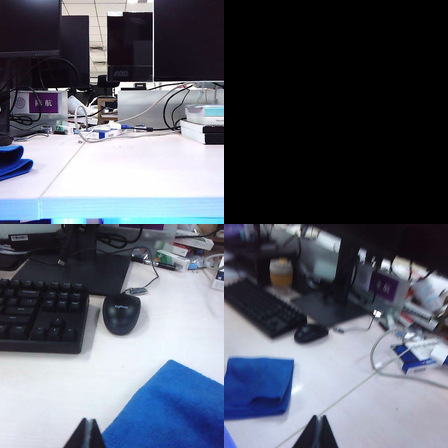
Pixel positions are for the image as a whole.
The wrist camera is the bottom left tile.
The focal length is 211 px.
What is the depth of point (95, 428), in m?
0.088
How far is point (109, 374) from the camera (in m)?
0.266
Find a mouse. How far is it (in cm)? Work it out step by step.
Pixel: (121, 313)
Endpoints: (102, 312), (139, 314)
Apparent size = sqrt((139 - 102)**2 + (314 - 312)**2) = 37 px
True size ~ 5.7 cm
Depth = focal length * true size / apparent size = 211 * 5.7 / 37 = 32.5 cm
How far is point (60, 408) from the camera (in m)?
0.227
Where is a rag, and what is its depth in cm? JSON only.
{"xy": [184, 411], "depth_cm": 19.9}
